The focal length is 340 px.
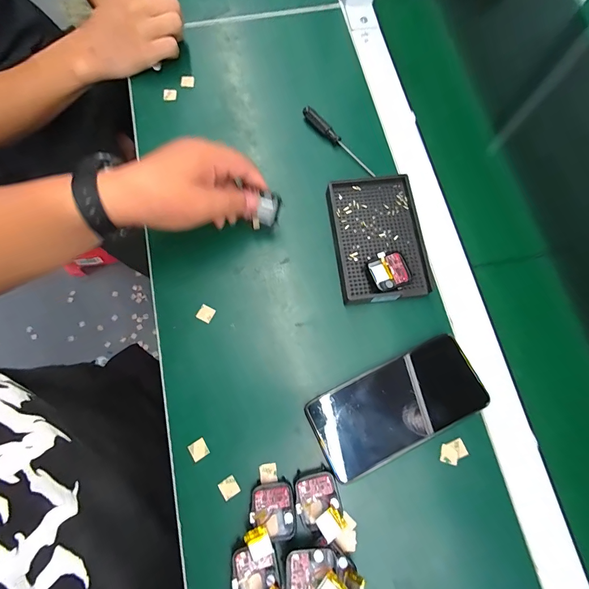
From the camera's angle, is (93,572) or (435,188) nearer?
(93,572)

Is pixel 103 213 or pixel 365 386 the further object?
pixel 365 386

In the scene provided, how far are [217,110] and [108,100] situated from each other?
1.321 feet

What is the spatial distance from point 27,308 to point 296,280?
1097 mm

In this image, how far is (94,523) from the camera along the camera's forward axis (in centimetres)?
24.1

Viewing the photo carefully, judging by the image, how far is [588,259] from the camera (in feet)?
2.40

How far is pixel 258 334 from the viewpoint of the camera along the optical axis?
0.35 m

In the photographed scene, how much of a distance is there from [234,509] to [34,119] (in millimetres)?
548

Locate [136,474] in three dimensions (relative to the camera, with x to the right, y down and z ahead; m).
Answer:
(-0.147, 0.169, 0.315)

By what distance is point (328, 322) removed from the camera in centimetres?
34.9

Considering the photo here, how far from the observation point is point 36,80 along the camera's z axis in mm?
424

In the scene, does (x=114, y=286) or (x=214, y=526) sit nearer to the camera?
(x=214, y=526)

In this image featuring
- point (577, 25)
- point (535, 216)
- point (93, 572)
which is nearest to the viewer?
point (93, 572)

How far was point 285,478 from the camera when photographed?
31.0 centimetres

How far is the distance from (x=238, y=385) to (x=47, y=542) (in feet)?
0.57

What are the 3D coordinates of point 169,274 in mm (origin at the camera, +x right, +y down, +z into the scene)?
(-131, -21, 355)

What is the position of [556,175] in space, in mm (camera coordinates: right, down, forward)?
(577, -263, 743)

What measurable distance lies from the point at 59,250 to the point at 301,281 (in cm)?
22.6

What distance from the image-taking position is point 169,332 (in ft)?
1.13

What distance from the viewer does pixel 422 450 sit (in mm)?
313

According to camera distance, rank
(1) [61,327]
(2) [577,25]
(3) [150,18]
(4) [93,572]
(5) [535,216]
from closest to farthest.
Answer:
(4) [93,572], (3) [150,18], (2) [577,25], (5) [535,216], (1) [61,327]

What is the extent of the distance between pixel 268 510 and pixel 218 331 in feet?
0.56

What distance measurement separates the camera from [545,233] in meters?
0.78
